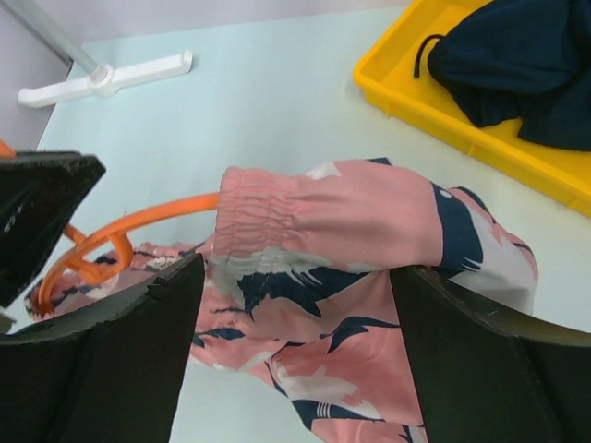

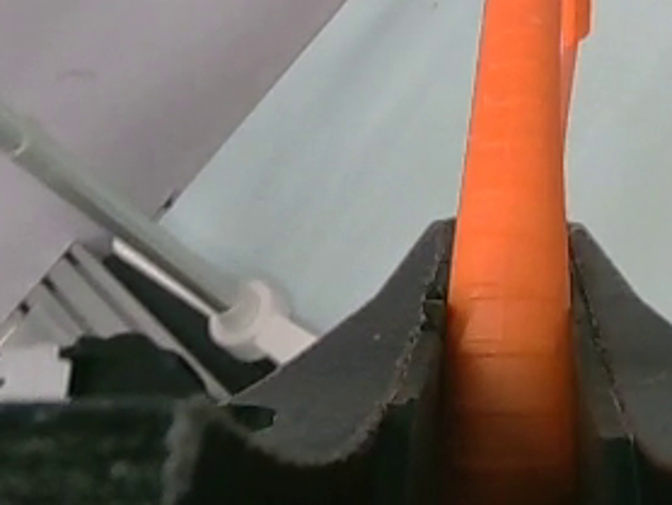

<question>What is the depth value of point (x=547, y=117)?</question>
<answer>Approximately 4.9 inches.</answer>
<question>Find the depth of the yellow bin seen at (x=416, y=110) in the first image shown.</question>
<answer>17.5 inches.</answer>
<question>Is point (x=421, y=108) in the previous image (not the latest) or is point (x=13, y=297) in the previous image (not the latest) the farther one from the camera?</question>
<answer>Looks like point (x=421, y=108) in the previous image (not the latest).</answer>
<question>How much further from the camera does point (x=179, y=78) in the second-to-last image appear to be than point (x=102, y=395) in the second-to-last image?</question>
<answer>That's about 22.3 inches.</answer>
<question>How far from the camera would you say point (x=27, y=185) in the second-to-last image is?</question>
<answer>About 6.8 inches.</answer>
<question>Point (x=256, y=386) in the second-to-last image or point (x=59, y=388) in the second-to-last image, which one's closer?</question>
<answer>Point (x=59, y=388) in the second-to-last image is closest.</answer>
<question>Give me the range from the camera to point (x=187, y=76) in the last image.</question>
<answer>I'd estimate 36.9 inches.</answer>
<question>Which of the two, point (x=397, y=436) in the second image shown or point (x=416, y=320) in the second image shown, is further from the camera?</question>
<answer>Point (x=416, y=320) in the second image shown is deeper.</answer>
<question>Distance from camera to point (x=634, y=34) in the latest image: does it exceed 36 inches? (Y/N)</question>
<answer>N</answer>
